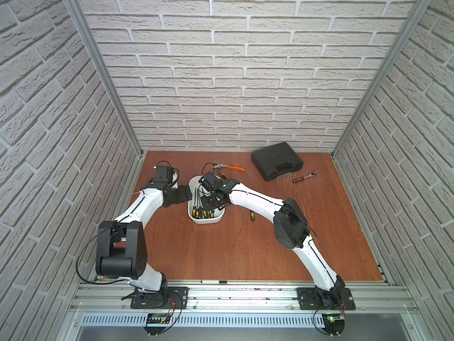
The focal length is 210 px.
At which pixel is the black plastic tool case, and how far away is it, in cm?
(272, 162), 113.2 cm
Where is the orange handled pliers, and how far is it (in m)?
(219, 165), 1.161 m
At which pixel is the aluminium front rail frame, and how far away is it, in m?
(260, 313), 0.742 m
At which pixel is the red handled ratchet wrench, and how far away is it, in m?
(314, 173), 1.113 m
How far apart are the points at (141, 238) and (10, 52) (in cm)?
56.7
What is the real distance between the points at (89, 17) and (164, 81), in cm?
32.4
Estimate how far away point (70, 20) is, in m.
0.72
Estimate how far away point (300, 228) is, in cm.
60.4
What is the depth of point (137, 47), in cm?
82.7
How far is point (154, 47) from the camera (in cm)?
82.3
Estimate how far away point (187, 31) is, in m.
0.78
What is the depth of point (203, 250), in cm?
87.5
